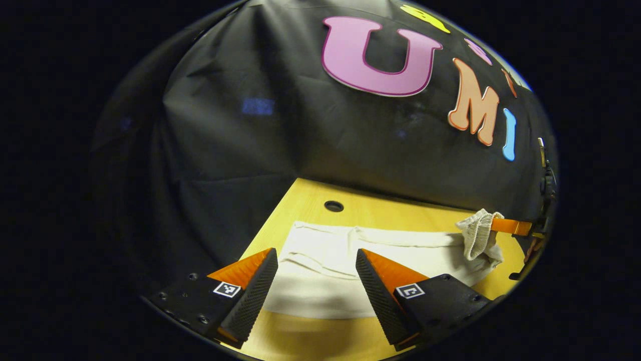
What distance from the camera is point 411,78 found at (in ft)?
0.487

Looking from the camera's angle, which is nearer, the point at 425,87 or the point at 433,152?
the point at 425,87

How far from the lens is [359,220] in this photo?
0.221 m

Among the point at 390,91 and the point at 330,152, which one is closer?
the point at 390,91

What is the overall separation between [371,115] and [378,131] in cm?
3.0

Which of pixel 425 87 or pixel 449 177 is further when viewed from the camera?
pixel 449 177

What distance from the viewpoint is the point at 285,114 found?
0.209 meters

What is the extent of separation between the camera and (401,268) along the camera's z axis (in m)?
0.089

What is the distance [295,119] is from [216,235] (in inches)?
11.29

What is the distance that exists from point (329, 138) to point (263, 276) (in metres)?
0.215

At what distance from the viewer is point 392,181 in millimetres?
263

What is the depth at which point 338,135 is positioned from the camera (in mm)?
227

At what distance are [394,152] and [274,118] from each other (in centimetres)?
19.4

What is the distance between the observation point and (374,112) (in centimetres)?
19.8

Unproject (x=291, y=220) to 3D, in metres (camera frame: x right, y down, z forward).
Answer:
(-0.036, 0.054, 0.201)

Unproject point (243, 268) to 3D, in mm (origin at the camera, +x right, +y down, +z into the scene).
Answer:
(-53, 68, 89)

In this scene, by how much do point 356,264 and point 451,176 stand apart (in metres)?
0.266

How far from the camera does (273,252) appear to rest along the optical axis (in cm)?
12.1

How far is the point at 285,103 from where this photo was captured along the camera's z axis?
7.80 inches

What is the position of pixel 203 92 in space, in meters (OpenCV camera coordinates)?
(-0.175, -0.155, 0.154)

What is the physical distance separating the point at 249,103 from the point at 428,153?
0.295 meters
